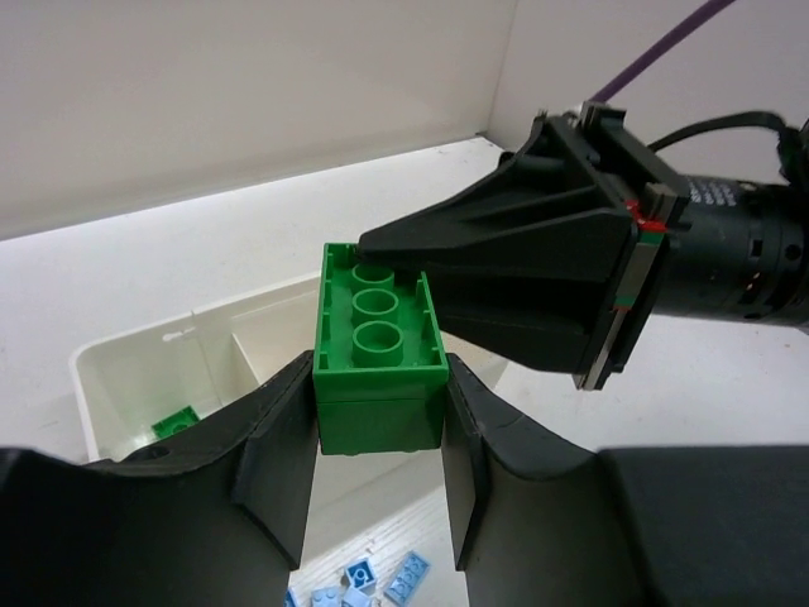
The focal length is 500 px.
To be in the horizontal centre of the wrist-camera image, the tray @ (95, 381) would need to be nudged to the right.
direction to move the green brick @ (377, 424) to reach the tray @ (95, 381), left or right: left
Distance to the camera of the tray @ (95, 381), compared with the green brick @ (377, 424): farther.
